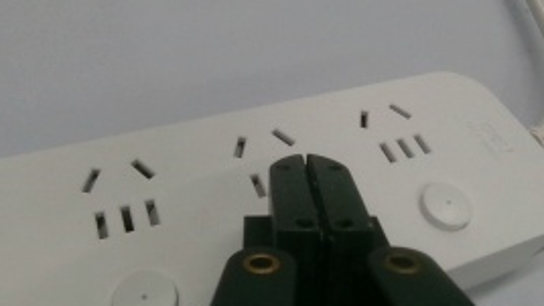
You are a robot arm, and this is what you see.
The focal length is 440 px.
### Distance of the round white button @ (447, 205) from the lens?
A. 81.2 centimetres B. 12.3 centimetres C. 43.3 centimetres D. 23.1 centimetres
B

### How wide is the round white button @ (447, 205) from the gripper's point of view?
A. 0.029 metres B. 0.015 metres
B

